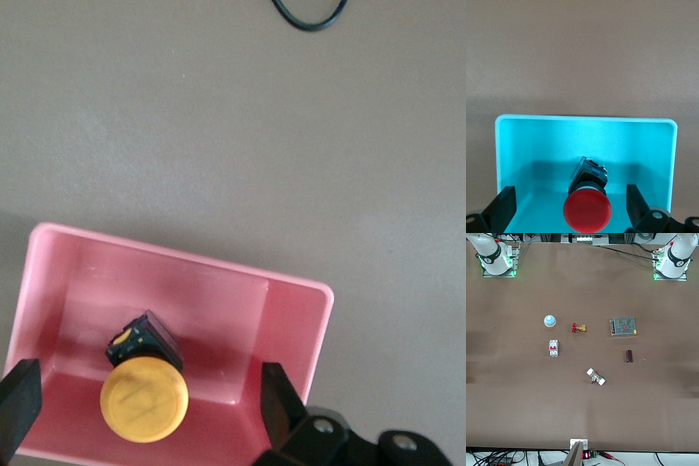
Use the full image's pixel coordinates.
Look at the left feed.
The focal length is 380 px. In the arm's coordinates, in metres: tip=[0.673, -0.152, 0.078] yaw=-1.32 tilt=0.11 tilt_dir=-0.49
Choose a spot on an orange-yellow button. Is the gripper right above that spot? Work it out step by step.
Orange-yellow button: pixel (144, 398)
Where the gripper would land: (154, 368)
Offset right in the image ≈ -0.005 m
Offset up in the image ≈ -0.012 m
Image right, in the arm's axes = (cos(yaw), sin(yaw)) = (cos(-1.32), sin(-1.32)) = (0.248, -0.969)
Image up, in the arm's axes = (-sin(yaw), cos(yaw)) = (0.969, 0.248)
Move = offset right × image right + offset up × image up = -0.005 × (0.248, -0.969) + (-0.012) × (0.969, 0.248) = (-0.013, 0.002) m
New position = tip + move = (0.673, -0.152) + (-0.013, 0.002) = (0.660, -0.150) m
Distance to move = √((-0.013)² + 0.002²) = 0.013 m
Lined up (within 0.02 m)? 0.013 < 0.02, so yes
